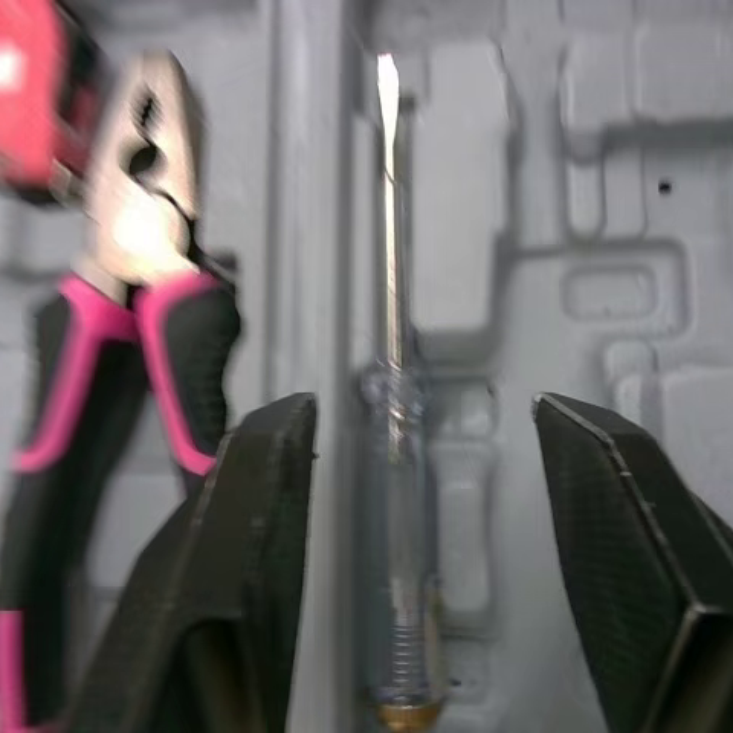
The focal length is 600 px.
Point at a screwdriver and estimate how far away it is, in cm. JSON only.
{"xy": [406, 675], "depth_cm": 11.6}
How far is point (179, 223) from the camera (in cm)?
12.9
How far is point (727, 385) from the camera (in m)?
0.11
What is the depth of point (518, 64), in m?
0.14
